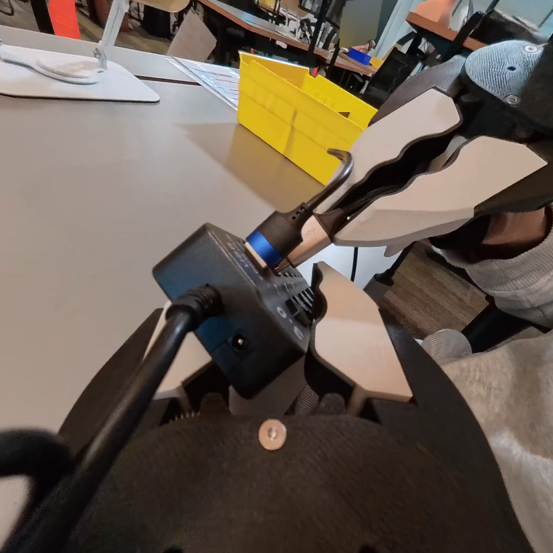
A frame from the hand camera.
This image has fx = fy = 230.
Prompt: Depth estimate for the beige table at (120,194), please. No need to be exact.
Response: Somewhere near 24 centimetres.

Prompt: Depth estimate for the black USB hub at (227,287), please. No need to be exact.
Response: Somewhere near 7 centimetres.

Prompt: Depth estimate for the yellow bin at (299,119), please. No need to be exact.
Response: Somewhere near 38 centimetres.

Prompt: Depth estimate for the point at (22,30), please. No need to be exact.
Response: Somewhere near 42 centimetres.

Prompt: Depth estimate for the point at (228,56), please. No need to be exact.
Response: Somewhere near 215 centimetres.

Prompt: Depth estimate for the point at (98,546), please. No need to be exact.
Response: Somewhere near 4 centimetres.

